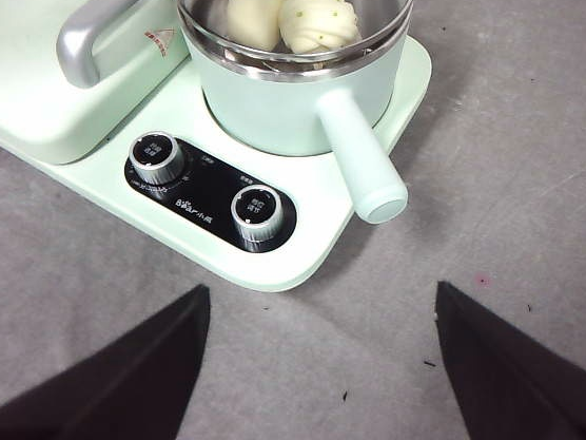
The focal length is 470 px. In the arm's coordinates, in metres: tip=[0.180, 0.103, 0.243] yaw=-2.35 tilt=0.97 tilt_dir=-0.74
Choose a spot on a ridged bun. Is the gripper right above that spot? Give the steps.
Ridged bun: pixel (319, 20)
Going straight down, the gripper lands at: (335, 429)
Gap right in the picture ≈ -0.007 m
Gap up in the picture ≈ 0.228 m
Picture right, in the arm's axes = (cos(yaw), sin(yaw)) = (cos(-2.35), sin(-2.35)) = (-0.703, -0.711)
Picture up, in the arm's axes = (-sin(yaw), cos(yaw)) = (0.711, -0.703)
Move = gap right · picture right + gap up · picture up = -0.007 · (-0.703, -0.711) + 0.228 · (0.711, -0.703) = (0.167, -0.155) m
Goal = tip + move = (0.180, 0.103) + (0.167, -0.155) = (0.347, -0.052) m
Distance to move = √(0.167² + (-0.155)²) = 0.228 m
Lined up (within 0.02 m)? 0.228 ≥ 0.02, so no
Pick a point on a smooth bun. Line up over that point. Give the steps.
Smooth bun: pixel (253, 5)
Going straight down, the gripper lands at: (335, 429)
Gap right in the picture ≈ -0.054 m
Gap up in the picture ≈ 0.246 m
Picture right, in the arm's axes = (cos(yaw), sin(yaw)) = (cos(-2.35), sin(-2.35)) = (-0.703, -0.711)
Picture up, in the arm's axes = (-sin(yaw), cos(yaw)) = (0.711, -0.703)
Move = gap right · picture right + gap up · picture up = -0.054 · (-0.703, -0.711) + 0.246 · (0.711, -0.703) = (0.213, -0.135) m
Goal = tip + move = (0.180, 0.103) + (0.213, -0.135) = (0.393, -0.032) m
Distance to move = √(0.213² + (-0.135)²) = 0.252 m
Lined up before the move (within 0.02 m)? 0.252 ≥ 0.02, so no
